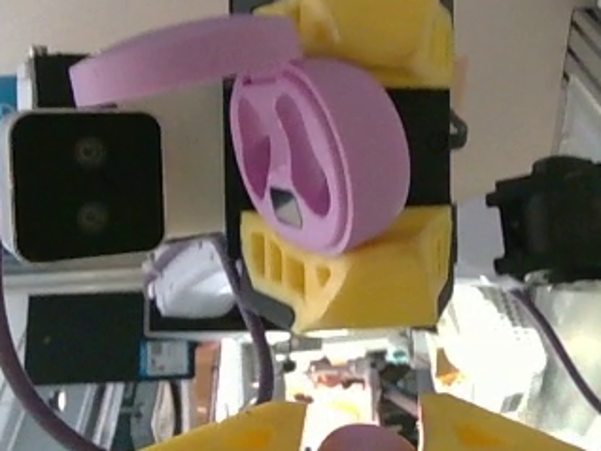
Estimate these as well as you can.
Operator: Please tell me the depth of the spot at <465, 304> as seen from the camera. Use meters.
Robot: 0.931 m.
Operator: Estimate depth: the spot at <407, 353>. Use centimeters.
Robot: 149.0 cm.
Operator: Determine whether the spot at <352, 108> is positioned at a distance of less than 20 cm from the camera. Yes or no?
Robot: Yes.
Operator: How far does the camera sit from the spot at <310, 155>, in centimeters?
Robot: 14.9 cm.
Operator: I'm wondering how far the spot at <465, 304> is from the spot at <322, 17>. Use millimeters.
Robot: 819 mm.
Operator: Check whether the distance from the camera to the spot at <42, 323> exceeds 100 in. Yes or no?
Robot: No.
